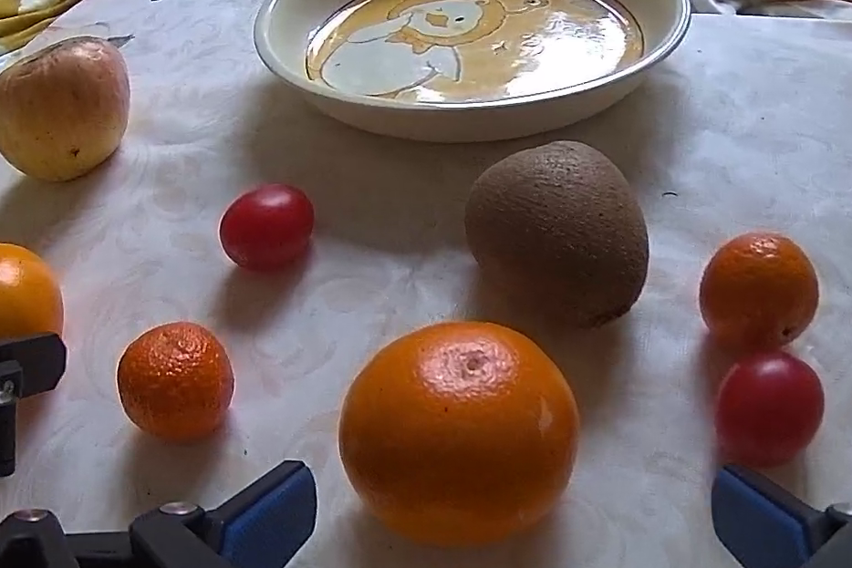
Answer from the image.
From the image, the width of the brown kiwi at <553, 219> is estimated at 5.1 cm.
